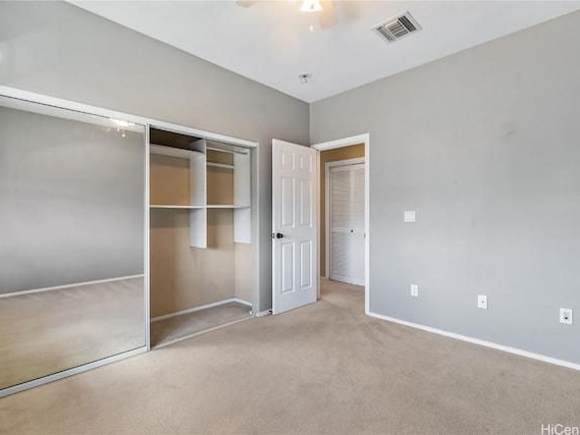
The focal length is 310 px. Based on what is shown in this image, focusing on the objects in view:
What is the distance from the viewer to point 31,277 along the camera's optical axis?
2.28 meters

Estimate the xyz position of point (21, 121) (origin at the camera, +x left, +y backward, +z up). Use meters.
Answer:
(1.88, -2.20, 0.67)

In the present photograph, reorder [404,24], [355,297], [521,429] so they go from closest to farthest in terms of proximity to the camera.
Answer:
1. [521,429]
2. [404,24]
3. [355,297]

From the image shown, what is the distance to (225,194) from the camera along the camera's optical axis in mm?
3989

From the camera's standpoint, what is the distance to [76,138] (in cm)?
245

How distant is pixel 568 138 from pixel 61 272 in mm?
4084

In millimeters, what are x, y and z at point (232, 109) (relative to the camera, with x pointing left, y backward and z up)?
(627, -3399, 1196)

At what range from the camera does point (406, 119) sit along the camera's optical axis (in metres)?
3.28

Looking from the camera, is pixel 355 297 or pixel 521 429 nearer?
pixel 521 429

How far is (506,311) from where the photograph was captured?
2631 mm

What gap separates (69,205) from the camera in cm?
243

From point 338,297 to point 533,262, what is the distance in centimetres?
242

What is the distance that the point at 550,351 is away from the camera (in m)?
2.42

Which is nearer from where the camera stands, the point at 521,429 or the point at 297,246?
the point at 521,429

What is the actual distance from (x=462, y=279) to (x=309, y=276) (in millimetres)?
1820

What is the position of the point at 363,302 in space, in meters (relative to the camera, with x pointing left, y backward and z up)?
(-1.01, -4.15, -1.16)

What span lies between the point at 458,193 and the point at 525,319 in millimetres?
1221

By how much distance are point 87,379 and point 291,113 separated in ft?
11.3

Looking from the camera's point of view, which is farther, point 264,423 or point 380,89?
point 380,89

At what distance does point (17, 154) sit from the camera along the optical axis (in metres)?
2.20

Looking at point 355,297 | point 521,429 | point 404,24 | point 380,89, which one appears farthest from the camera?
point 355,297

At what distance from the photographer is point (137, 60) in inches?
105

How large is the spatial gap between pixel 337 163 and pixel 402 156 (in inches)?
85.0
